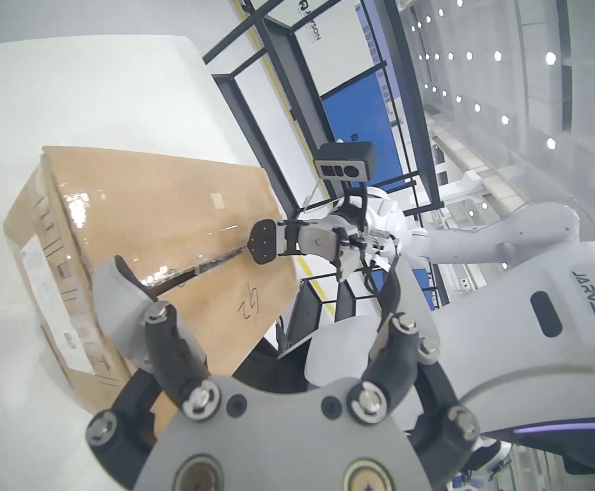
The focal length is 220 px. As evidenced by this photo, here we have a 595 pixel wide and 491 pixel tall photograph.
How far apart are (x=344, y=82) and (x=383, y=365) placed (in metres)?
3.087

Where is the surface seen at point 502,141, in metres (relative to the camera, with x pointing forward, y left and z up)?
(3.928, -4.167, 2.066)

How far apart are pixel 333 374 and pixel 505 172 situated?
5355 millimetres

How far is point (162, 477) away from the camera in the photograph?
4.3 cm

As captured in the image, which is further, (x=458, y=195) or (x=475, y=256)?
(x=458, y=195)

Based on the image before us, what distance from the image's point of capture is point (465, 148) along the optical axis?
445.6cm

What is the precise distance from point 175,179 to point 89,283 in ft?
0.409

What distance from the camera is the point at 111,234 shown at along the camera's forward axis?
0.163 metres

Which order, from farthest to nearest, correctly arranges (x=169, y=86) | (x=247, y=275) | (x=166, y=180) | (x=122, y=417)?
(x=169, y=86)
(x=247, y=275)
(x=166, y=180)
(x=122, y=417)

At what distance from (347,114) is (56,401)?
3136 mm

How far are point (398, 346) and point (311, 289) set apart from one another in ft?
6.668

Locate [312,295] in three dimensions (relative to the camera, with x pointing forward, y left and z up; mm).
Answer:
(2037, -253, -417)

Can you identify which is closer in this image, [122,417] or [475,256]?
[122,417]

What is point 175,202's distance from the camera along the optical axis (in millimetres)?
221

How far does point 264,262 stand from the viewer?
292 mm

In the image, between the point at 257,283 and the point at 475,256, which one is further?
the point at 475,256

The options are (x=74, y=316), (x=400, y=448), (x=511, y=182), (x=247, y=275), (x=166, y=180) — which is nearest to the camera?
(x=400, y=448)

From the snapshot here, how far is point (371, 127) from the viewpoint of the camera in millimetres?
2612

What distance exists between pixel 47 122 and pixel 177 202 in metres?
0.222

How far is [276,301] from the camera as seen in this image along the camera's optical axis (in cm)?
34.0

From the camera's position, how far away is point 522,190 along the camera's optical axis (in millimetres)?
3380

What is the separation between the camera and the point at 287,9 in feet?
6.861

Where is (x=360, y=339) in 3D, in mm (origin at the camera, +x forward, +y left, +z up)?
(480, -166, -195)
